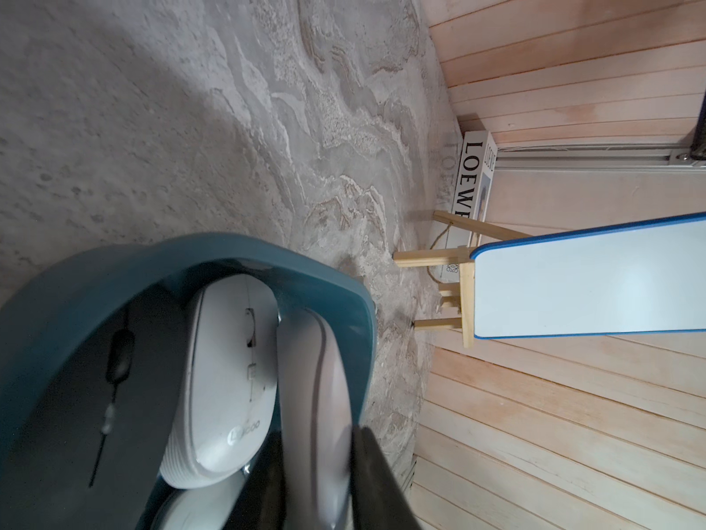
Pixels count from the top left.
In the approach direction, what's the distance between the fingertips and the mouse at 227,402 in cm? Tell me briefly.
Close to 3.0 cm.
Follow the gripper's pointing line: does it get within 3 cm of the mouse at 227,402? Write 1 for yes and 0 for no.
0
